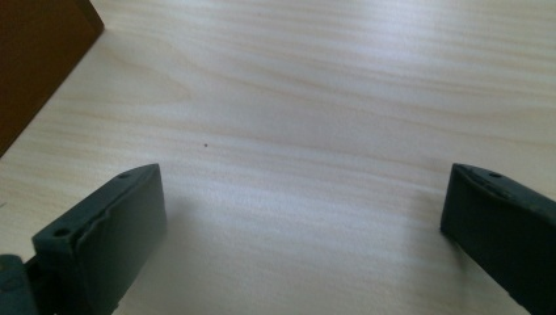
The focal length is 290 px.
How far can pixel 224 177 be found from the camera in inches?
4.60

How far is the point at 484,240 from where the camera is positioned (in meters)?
0.074

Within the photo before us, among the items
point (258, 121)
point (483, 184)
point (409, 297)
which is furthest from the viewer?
point (258, 121)

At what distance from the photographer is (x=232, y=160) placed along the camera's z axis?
0.393 ft

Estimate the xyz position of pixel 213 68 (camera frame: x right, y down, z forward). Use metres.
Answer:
(-0.032, -0.043, 0.139)

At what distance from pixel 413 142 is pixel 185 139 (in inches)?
3.88

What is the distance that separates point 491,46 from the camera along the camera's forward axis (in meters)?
0.144

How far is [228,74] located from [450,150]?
0.106 m

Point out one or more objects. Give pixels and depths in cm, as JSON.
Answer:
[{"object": "brown wooden box", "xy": [33, 59], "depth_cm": 12.6}, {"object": "pale desk", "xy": [328, 104], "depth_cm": 13.0}]

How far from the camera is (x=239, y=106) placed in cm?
13.0

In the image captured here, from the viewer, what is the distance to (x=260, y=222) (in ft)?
0.359

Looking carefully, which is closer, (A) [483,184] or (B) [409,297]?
(A) [483,184]

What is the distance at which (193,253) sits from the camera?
10.5 cm

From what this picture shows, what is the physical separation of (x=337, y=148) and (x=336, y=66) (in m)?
0.045

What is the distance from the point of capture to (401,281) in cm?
10.0

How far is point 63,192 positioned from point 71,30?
8.0cm

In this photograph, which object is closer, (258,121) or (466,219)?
(466,219)

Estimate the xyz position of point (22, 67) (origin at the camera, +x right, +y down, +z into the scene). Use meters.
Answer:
(-0.111, -0.039, 0.124)
